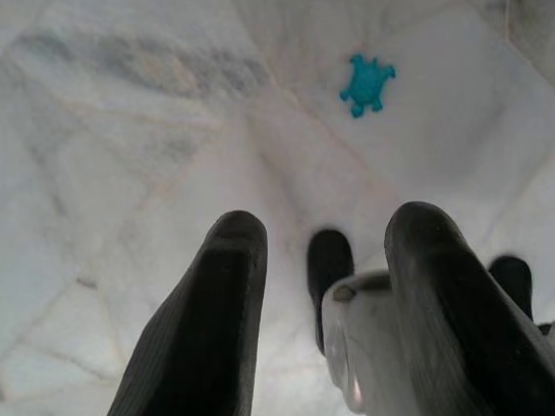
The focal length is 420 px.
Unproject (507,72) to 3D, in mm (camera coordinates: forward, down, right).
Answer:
(625, -209, 356)

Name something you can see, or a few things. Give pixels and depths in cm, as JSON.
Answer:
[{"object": "blue turtle toy", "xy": [367, 82], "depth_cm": 61.7}]

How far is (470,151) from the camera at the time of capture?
2.061ft

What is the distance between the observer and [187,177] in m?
0.651

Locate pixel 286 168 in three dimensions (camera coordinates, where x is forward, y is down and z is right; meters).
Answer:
(0.640, -0.061, 0.015)

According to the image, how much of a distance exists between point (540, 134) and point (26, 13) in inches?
32.06

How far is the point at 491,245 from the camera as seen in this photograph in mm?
632

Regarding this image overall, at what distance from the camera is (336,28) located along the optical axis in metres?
0.632

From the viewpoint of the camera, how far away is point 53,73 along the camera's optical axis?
660 millimetres

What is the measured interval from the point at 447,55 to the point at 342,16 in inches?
6.75

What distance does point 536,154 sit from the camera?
2.054ft

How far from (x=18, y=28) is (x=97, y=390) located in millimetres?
575

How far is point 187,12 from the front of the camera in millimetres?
645

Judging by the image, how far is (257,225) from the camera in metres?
0.097

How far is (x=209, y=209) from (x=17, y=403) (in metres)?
0.435
